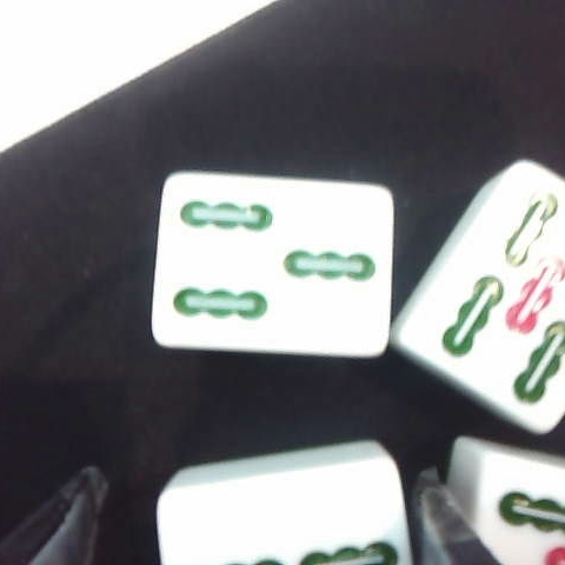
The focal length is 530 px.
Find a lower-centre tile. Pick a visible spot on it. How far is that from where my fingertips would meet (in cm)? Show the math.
Where the fingertips would meet: at (252, 498), depth ~ 9.5 cm
Lower-centre tile: at (283, 506), depth ~ 9.6 cm
Ahead = object depth - fingertip depth = 9.6 - 9.5 = 0.1 cm
Right of the fingertips ~ 0.5 cm
Down from the fingertips ~ 0.2 cm
Distance = sqrt(ahead**2 + right**2 + down**2) = sqrt(0.1**2 + 0.5**2 + 0.2**2) = 0.5 cm
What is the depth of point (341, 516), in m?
0.096
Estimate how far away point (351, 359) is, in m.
0.121
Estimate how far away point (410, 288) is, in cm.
12.3
